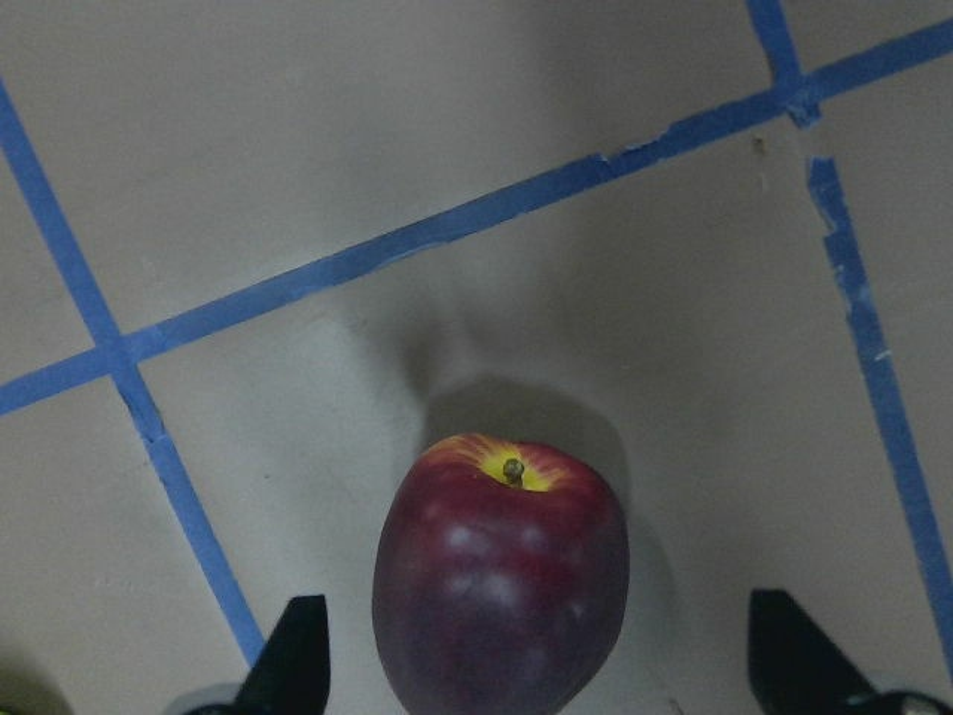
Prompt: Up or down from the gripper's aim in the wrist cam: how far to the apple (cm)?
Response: 0.1 centimetres up

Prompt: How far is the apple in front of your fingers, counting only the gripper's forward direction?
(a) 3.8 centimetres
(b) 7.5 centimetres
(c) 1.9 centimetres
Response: (c) 1.9 centimetres

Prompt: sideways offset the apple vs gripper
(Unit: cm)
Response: 0.7 centimetres to the left

